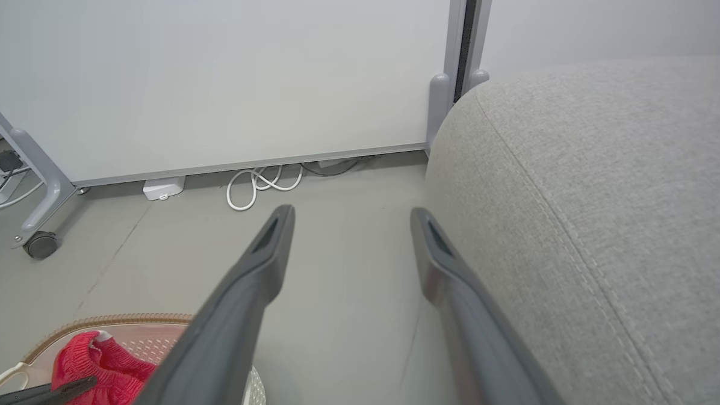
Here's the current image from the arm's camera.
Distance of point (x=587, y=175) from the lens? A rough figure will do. 189 mm, roughly.
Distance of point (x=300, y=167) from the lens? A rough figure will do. 802 mm, roughly.
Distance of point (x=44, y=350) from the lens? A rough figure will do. 327 mm, roughly.
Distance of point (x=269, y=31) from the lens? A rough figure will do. 517 mm, roughly.
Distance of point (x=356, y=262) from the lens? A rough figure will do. 573 mm, roughly.
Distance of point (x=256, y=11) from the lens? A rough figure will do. 494 mm, roughly.
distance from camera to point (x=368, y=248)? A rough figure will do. It's about 592 mm away.
